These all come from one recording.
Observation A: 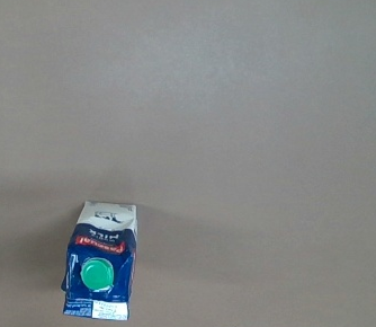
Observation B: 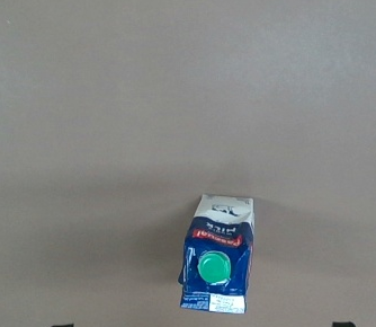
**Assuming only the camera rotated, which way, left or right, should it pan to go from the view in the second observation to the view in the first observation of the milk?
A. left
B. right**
B

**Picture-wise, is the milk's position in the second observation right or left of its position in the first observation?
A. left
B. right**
B

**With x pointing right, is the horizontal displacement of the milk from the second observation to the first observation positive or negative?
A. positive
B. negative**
B

